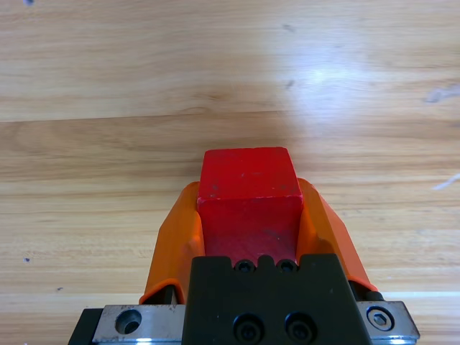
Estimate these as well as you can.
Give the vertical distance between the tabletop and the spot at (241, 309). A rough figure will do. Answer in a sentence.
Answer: Its height is 94 mm.
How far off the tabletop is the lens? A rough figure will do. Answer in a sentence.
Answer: The camera is at 133 mm.
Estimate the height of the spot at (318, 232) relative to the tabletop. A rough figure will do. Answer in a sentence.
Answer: It's 61 mm up.
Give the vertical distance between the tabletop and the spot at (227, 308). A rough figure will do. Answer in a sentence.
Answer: It's 94 mm up.
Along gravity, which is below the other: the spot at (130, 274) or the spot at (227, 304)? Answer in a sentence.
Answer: The spot at (130, 274) is lower.
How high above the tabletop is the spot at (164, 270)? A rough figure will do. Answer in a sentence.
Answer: Its height is 75 mm.
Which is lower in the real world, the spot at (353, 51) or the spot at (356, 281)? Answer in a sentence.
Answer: It's the spot at (353, 51).
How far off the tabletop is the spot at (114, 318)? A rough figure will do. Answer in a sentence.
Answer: Its height is 91 mm.
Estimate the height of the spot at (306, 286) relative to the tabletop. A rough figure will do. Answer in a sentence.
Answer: Its height is 88 mm.
